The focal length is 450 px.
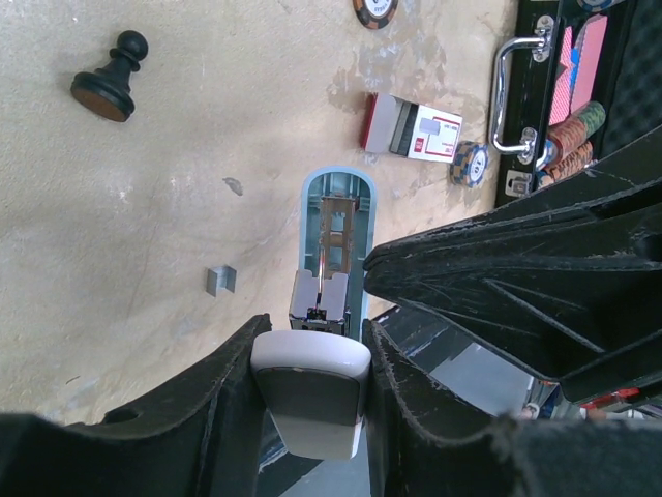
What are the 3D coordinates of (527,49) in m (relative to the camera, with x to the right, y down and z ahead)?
(0.175, -0.177, 0.391)

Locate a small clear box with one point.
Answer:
[417, 128]

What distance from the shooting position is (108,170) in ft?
0.60

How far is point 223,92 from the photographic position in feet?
0.69

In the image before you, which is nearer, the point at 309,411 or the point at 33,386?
the point at 309,411

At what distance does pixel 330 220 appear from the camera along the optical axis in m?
0.17

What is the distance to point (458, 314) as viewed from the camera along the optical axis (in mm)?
146

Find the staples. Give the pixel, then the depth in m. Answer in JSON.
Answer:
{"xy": [222, 281], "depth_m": 0.242}

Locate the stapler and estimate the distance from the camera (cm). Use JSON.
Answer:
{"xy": [335, 237], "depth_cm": 16.8}

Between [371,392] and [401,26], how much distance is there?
25.1cm

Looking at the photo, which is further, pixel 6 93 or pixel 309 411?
pixel 6 93

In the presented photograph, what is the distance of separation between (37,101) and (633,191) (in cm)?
19.5

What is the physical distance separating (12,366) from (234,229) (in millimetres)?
113

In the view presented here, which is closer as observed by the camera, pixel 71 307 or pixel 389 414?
pixel 389 414

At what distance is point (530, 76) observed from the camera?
1.308 feet

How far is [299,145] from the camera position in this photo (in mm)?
254

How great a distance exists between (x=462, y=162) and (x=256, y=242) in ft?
0.70

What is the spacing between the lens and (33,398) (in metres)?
0.19

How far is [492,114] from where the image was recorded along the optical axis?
40.6 cm

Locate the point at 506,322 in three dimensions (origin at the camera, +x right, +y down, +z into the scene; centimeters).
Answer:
(5.8, 2.5, 14.6)

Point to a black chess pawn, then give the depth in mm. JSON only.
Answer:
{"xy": [108, 83], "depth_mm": 156}
